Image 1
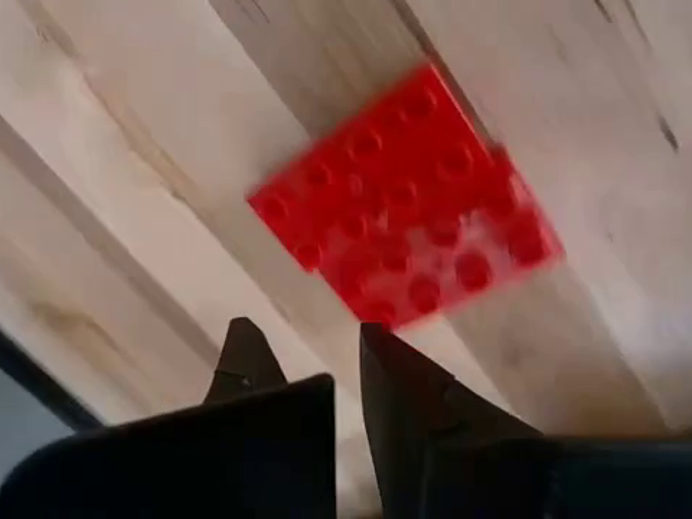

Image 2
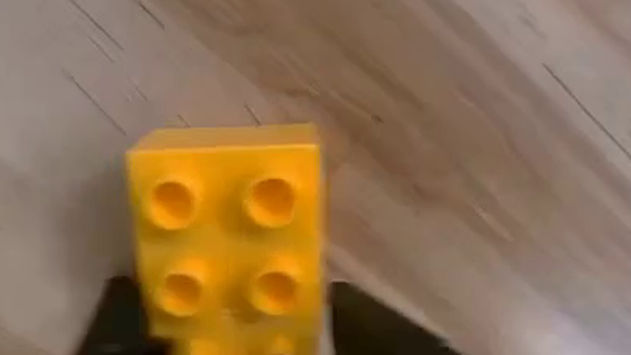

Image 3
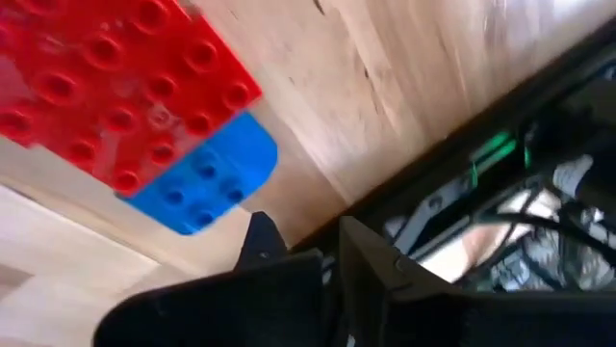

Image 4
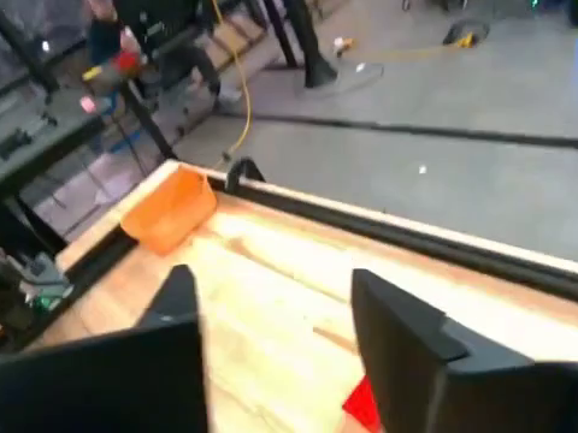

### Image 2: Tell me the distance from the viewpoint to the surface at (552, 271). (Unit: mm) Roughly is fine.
119

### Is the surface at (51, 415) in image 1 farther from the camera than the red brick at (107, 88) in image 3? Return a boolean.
true

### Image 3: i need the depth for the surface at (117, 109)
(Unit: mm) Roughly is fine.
96

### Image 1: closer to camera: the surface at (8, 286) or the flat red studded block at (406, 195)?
flat red studded block at (406, 195)

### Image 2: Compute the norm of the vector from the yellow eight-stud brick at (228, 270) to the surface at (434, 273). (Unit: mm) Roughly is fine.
52

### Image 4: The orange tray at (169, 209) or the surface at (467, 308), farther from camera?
orange tray at (169, 209)

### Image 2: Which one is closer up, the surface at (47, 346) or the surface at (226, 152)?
surface at (226, 152)

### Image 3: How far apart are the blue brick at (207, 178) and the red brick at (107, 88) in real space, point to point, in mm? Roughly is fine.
46

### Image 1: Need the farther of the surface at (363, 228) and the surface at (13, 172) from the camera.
surface at (13, 172)

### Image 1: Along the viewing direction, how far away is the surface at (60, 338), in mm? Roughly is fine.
210

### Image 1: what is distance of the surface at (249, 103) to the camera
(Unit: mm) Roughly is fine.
143

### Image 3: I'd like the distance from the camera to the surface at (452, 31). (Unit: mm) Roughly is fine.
145

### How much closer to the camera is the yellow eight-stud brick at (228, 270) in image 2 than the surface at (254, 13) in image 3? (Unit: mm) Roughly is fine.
28

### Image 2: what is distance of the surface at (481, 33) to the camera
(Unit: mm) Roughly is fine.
104

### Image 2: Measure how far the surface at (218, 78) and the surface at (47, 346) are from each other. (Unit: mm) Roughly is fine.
74

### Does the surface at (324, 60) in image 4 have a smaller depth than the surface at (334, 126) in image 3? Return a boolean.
false

